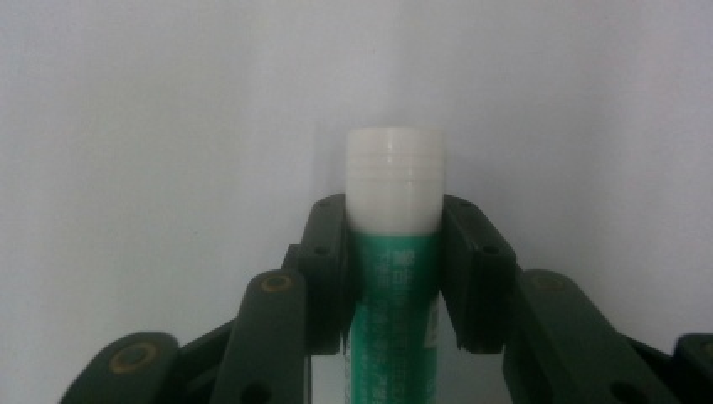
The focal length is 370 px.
What depth does the camera see the surface at (456, 101) at?
a. 4.3 inches
b. 7.4 inches
-> a
What depth does the camera see the green glue stick at (396, 310) at?
a. 5.9 inches
b. 3.0 inches
-> b
What depth does the camera see the surface at (389, 216) at?
a. 1.4 inches
b. 3.0 inches
-> b
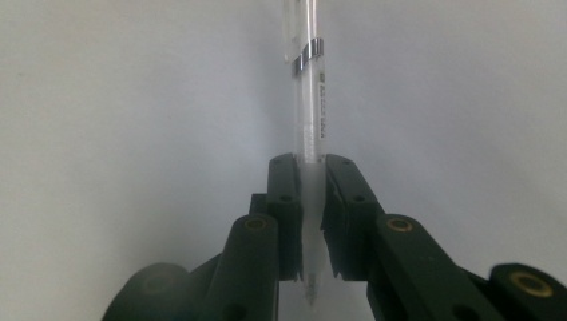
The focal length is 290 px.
What depth does the camera see the surface at (389, 54) at?
a. 6.0 inches
b. 12.8 inches
-> a
What depth does the camera see the surface at (419, 54) at?
a. 10.6 inches
b. 6.0 inches
c. 33.4 inches
d. 18.8 inches
-> b
What depth does the camera see the surface at (344, 16) at?
a. 6.1 inches
b. 8.7 inches
-> a
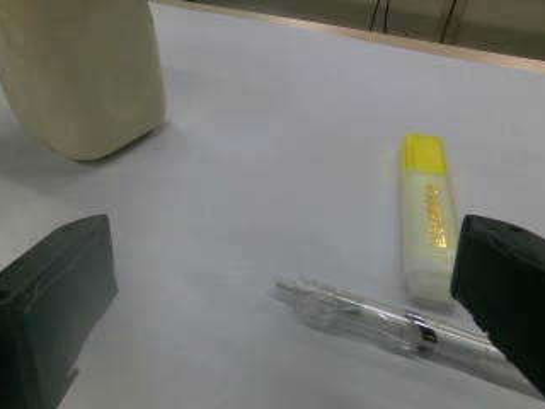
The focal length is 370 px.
What depth does the camera see the surface at (489, 97) at?
a. 5.8 inches
b. 25.1 inches
c. 2.8 inches
d. 12.1 inches
-> d
What depth does the camera see the surface at (443, 247) at?
a. 25.3 inches
b. 6.4 inches
c. 12.8 inches
-> b
What depth does the camera see the surface at (230, 99) at?
a. 4.0 inches
b. 11.7 inches
c. 6.8 inches
-> b
